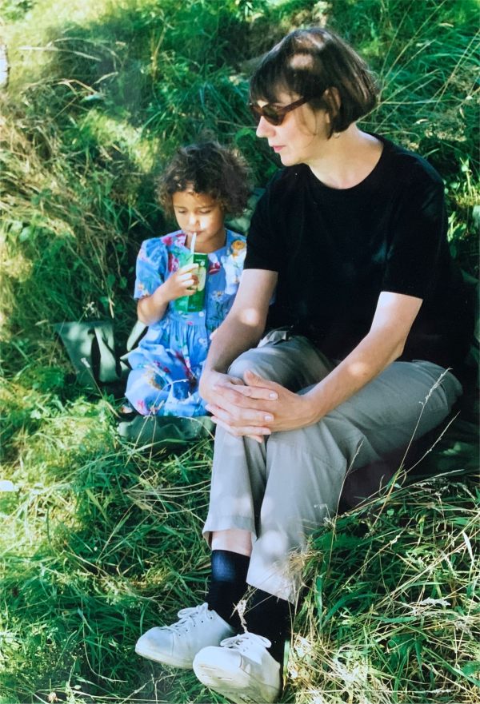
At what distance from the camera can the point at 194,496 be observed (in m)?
3.35

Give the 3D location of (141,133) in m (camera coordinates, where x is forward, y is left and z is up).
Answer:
(4.28, 0.50, 1.11)

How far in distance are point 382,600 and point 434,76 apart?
2509mm

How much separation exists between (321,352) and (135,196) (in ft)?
5.41

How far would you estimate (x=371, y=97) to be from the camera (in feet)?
9.18

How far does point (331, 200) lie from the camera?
288cm

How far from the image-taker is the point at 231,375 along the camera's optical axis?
2809 millimetres

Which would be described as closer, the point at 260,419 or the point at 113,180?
the point at 260,419

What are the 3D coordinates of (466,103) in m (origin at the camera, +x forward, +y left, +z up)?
(3.82, -1.03, 1.12)

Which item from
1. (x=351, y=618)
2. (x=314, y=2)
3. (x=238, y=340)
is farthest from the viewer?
(x=314, y=2)

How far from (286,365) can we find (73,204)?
1.86 m

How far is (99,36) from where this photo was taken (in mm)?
4430

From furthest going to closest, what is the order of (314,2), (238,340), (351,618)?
(314,2) → (238,340) → (351,618)

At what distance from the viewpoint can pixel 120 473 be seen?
3420 millimetres

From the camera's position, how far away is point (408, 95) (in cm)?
395

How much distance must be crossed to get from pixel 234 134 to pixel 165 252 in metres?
0.77

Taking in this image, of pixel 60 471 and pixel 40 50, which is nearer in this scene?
pixel 60 471

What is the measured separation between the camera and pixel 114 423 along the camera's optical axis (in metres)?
3.69

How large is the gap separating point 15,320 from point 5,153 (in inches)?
33.9

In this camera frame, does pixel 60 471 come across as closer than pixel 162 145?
Yes

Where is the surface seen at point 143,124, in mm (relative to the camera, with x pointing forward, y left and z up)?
(4305, 491, 1162)

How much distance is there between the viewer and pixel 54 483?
11.3ft

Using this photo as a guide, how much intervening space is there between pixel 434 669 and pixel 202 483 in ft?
4.15
